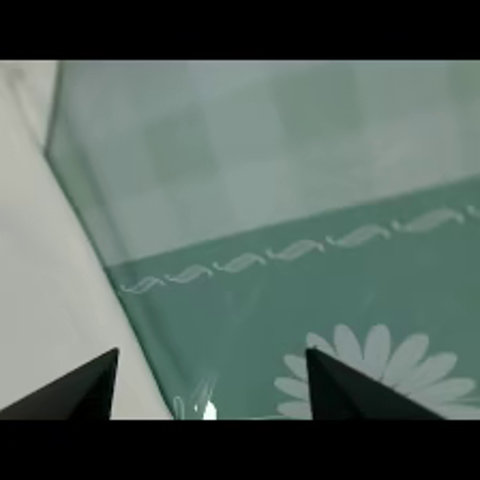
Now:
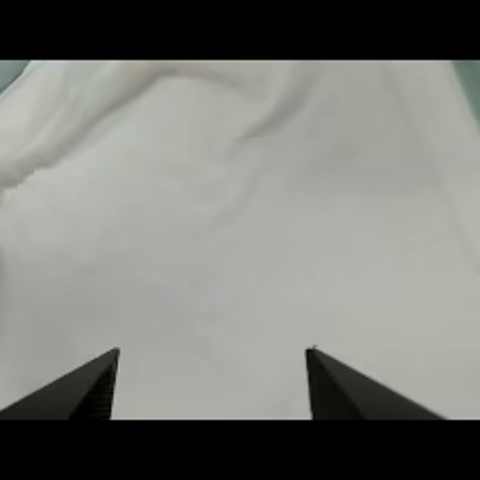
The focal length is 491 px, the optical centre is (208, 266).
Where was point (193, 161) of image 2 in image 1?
[20, 250]
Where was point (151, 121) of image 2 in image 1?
out of view
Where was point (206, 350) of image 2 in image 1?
hidden
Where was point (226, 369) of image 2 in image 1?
hidden
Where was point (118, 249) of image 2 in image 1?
out of view
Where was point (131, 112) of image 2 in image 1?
out of view
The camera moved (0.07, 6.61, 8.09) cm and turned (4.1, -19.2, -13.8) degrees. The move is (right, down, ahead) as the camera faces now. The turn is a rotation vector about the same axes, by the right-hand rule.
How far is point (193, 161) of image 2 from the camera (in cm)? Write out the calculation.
Match in image 1: (20, 250)
Lens distortion: small
Corrected for the turn = (20, 250) rotated by (-4.1, 19.2, 13.8) degrees = (196, 263)
Parallax in y = 263 - 161 = 102 px
Pixels from centre = 263 - 266 = -3 px
Depth = (focal length * move down - pixels from centre * move ahead) / parallax = (491 * 6.61 - (-3) * 8.09) / 102 = (3245.51 - (-24.27)) / 102 = 3269.78 / 102 = 32.1 cm
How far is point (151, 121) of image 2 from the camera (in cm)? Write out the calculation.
Match in image 1: out of view, so can't triangulate
Depth by eye ~ 33.9 cm
